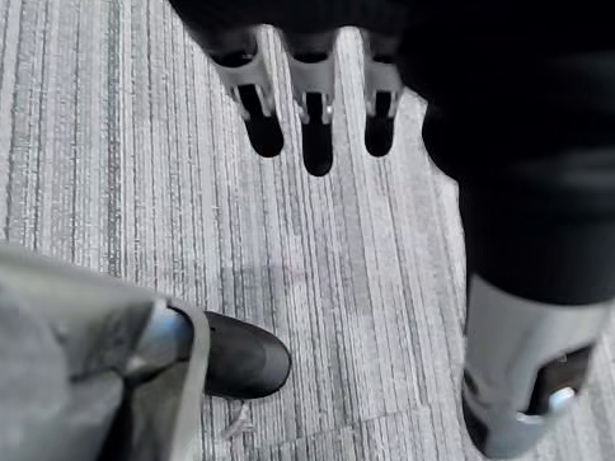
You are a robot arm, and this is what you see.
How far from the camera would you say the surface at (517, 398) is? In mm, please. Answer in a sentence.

The range from the camera to the surface at (517, 398) is 62 mm.

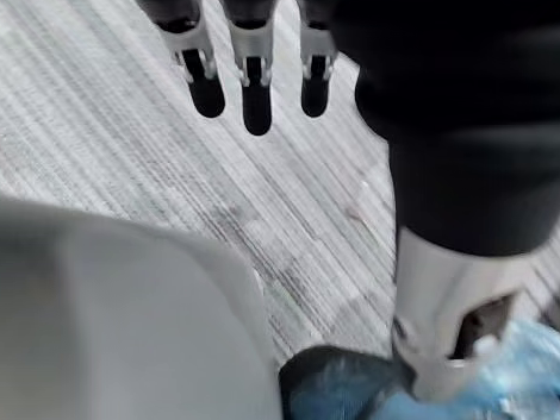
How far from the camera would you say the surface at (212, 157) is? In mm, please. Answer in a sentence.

The range from the camera to the surface at (212, 157) is 542 mm.

